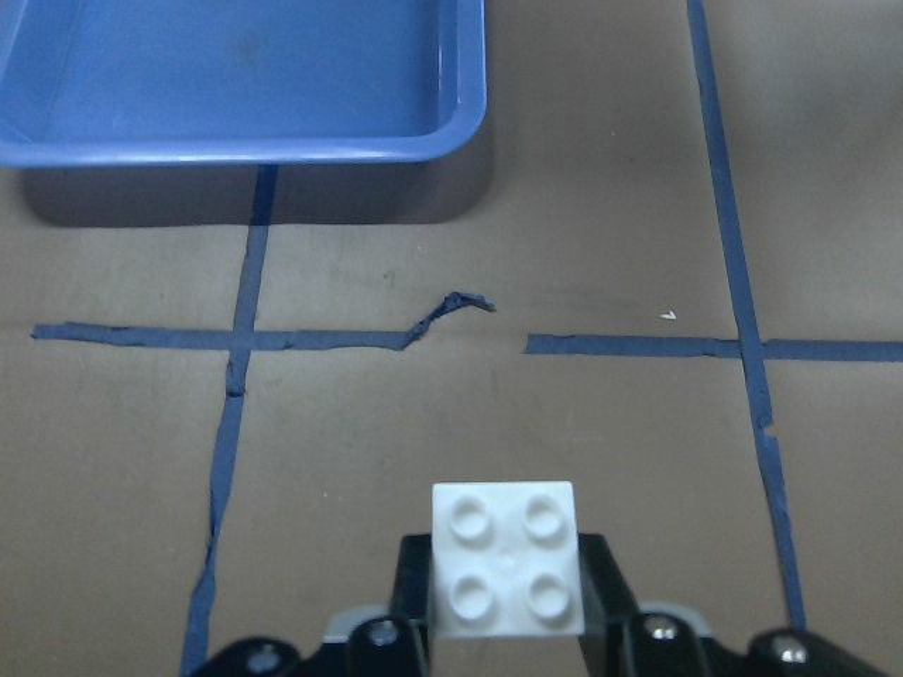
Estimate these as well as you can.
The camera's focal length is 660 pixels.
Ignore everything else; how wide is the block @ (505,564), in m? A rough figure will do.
0.03m.
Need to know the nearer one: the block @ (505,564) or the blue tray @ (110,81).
The block.
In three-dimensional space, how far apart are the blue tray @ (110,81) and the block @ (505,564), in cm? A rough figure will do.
37cm.
